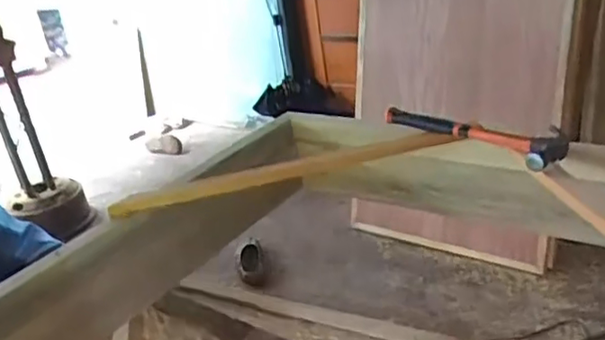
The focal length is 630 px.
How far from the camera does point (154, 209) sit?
3.432 feet

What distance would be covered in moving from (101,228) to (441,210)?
2.103 ft

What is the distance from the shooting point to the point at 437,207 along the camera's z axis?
48.72 inches

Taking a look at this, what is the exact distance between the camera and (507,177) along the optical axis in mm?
1099

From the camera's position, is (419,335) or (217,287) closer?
(419,335)

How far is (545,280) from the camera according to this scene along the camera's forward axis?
219.6 centimetres

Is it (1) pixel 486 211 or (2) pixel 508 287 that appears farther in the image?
(2) pixel 508 287

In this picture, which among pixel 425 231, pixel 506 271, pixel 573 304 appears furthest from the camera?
pixel 425 231

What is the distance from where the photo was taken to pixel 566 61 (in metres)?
1.821

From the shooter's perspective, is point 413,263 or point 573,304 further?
point 413,263

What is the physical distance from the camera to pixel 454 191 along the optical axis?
118.5 centimetres

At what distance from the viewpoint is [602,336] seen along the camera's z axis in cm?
191.1

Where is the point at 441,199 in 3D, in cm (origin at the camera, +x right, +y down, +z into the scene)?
(26.8, 5.6, 120.6)

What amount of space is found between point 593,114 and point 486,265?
2.284 feet

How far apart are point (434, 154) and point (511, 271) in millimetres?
1340

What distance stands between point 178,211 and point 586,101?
4.425 feet

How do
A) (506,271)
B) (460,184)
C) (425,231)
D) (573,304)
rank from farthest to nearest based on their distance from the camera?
(425,231), (506,271), (573,304), (460,184)

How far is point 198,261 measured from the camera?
125.2 cm

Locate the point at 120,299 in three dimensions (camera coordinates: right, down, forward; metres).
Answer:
(-0.362, 0.257, 1.246)

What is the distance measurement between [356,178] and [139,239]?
0.425 meters

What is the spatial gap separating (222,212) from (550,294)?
144.1 centimetres

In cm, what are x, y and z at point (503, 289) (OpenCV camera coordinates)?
(71.2, 42.2, 221.8)

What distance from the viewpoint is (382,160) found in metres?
1.138
